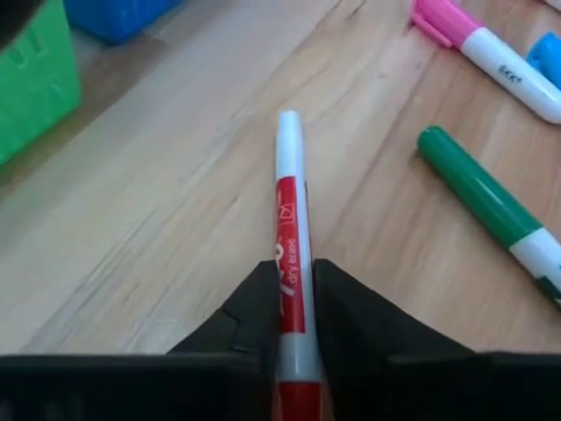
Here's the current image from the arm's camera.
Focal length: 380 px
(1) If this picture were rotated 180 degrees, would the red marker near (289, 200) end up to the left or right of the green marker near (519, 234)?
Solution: right
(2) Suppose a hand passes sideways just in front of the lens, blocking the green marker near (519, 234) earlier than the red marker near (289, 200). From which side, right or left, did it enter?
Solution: right
